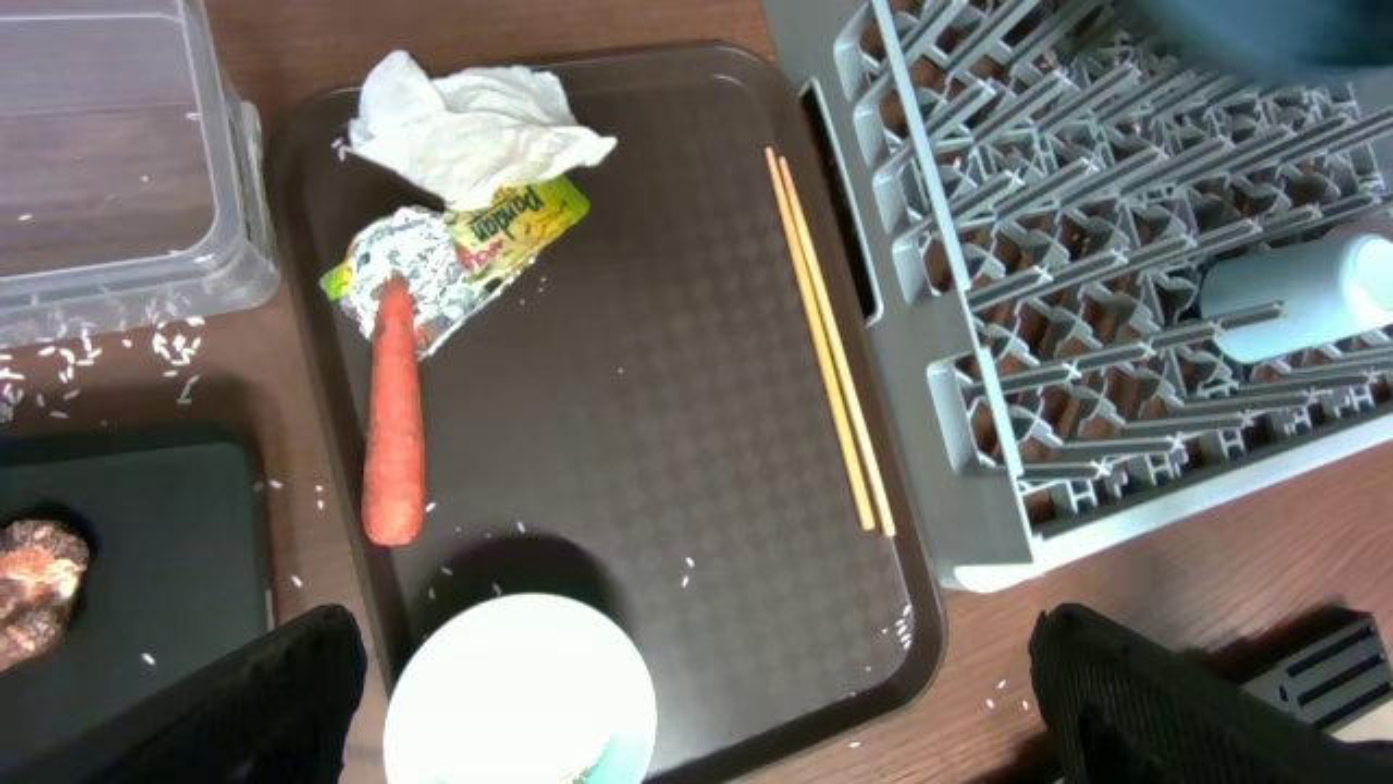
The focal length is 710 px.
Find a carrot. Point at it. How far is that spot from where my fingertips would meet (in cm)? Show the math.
Where the fingertips would meet: pixel (695, 643), depth: about 9.5 cm
Carrot: pixel (395, 471), depth: about 33.7 cm
Ahead = object depth - fingertip depth = 33.7 - 9.5 = 24.2 cm
Right of the fingertips: about -14.6 cm
Down from the fingertips: about 0.4 cm
Straight-line distance = sqrt(ahead^2 + right^2 + down^2) = sqrt(24.2^2 + (-14.6)^2 + 0.4^2) = 28.3 cm
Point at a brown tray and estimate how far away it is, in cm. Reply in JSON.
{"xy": [632, 434], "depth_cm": 39.3}
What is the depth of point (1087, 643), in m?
0.085
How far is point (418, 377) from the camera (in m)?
0.367
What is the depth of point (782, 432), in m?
0.415
